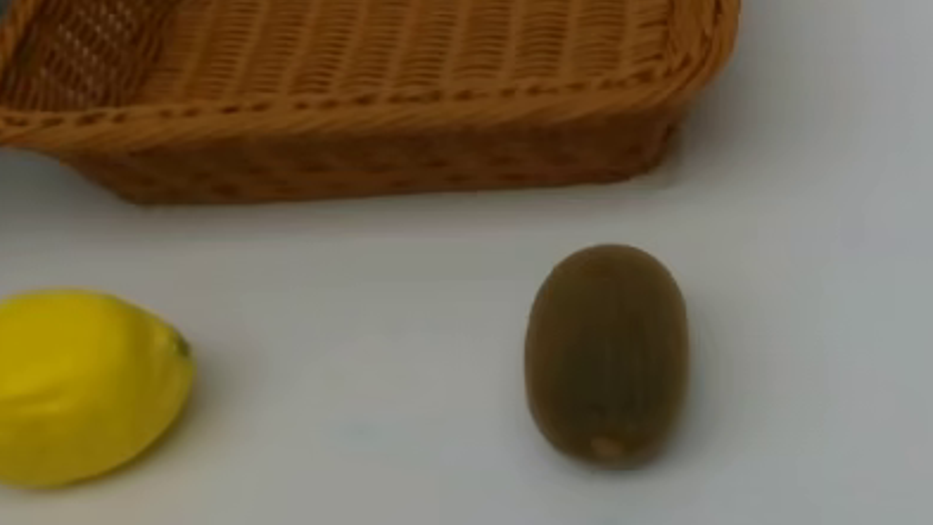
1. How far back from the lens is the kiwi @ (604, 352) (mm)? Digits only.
443
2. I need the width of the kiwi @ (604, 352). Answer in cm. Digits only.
5.2
